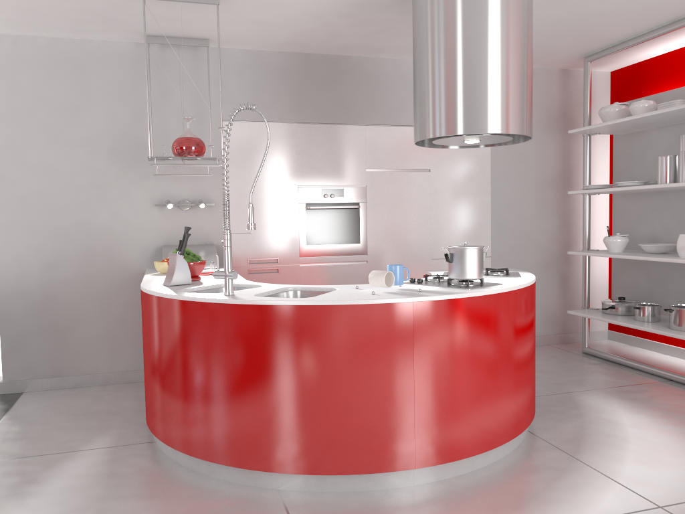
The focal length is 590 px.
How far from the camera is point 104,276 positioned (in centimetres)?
452

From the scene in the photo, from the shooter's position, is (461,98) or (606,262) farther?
(606,262)

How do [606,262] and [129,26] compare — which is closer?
[129,26]

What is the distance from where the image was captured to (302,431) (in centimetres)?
265

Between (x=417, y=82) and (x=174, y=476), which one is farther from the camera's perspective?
(x=417, y=82)

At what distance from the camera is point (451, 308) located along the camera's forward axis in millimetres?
2723

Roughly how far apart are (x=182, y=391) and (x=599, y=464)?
2.09m

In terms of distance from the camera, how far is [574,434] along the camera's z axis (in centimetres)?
335

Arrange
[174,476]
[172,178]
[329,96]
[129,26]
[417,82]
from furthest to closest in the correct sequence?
1. [329,96]
2. [172,178]
3. [129,26]
4. [417,82]
5. [174,476]

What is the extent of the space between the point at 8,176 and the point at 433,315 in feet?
11.1

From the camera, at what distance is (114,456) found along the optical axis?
3.16 meters

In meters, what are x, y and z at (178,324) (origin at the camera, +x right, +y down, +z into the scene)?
(-0.80, 0.33, 2.89)

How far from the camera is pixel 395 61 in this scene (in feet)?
16.7

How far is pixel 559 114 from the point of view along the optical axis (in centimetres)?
558

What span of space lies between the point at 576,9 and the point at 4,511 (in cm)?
432

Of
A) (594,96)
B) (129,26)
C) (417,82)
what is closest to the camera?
(417,82)

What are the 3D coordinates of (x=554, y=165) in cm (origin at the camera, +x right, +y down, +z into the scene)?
(200, -86, 559)

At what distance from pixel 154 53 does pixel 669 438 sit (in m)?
4.31

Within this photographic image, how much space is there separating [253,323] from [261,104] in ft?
8.62

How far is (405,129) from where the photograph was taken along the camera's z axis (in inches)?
203

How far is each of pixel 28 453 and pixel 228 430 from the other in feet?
4.23

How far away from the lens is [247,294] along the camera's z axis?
2.88 metres

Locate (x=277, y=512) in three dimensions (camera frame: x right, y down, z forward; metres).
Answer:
(-0.27, 1.08, 2.52)
